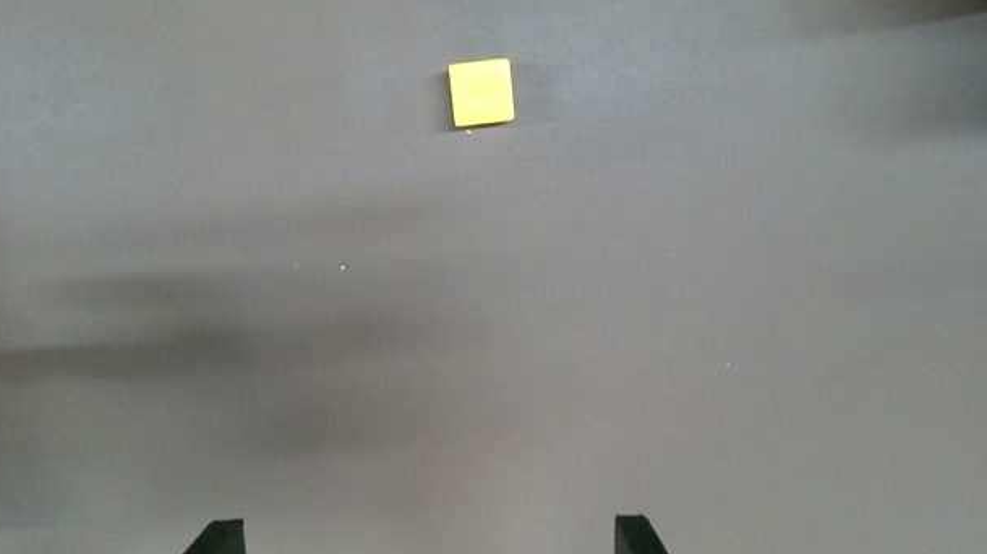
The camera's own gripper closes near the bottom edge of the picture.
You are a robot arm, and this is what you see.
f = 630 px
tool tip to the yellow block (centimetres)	42
